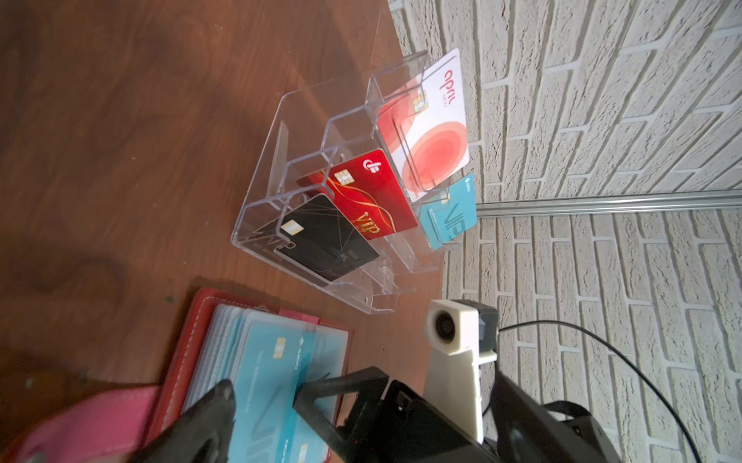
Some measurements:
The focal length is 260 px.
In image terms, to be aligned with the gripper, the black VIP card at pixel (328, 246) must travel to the right.
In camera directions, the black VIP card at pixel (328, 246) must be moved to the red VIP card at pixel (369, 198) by 27 mm right, 29 mm up and 3 mm back.
